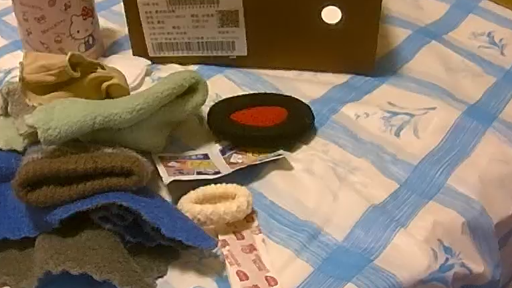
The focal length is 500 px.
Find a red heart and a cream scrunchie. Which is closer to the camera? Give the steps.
Red heart: at (260, 118), depth ~ 41.1 cm
Cream scrunchie: at (216, 202), depth ~ 35.0 cm
Depths: 35.0 < 41.1
Answer: cream scrunchie
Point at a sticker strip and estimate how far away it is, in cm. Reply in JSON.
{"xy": [252, 265], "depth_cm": 31.6}
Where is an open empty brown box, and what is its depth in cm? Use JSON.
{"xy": [249, 31], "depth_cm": 45.5}
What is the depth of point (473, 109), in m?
0.400
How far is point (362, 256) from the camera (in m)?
0.310
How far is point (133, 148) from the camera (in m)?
0.370
